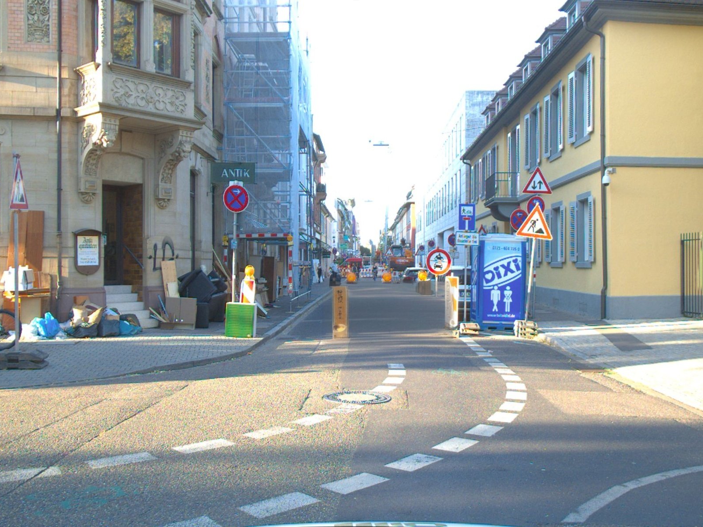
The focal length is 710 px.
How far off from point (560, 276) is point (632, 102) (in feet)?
22.4

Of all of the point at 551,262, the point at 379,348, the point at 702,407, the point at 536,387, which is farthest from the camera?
the point at 551,262

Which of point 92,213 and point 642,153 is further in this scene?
point 642,153

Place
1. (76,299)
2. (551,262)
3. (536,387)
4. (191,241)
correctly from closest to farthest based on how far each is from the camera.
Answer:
(536,387)
(76,299)
(191,241)
(551,262)

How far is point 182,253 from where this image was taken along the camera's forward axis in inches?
700

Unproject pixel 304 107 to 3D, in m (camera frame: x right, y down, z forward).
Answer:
(-1.81, -5.70, 27.20)

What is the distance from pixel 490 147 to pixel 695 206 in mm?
18676

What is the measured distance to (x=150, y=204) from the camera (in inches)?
665

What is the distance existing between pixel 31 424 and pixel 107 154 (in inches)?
409

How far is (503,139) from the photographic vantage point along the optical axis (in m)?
33.4

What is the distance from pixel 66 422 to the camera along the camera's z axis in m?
6.93

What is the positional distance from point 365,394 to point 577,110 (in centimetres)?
1608

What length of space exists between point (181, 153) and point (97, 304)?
12.4 feet

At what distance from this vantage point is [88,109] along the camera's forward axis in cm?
1488

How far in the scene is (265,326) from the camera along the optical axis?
17849mm

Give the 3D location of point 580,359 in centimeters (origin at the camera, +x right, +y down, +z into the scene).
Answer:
(403, 162, 1250)

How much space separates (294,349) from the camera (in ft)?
44.6

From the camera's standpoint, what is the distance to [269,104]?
74.4 feet

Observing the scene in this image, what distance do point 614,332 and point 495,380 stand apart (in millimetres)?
7039

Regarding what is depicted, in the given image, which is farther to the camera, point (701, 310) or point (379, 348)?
point (701, 310)

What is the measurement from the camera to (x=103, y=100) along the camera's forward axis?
14.9 metres

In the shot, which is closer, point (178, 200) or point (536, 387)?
point (536, 387)

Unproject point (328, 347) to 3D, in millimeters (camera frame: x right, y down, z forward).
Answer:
(-446, 1542, 13645)
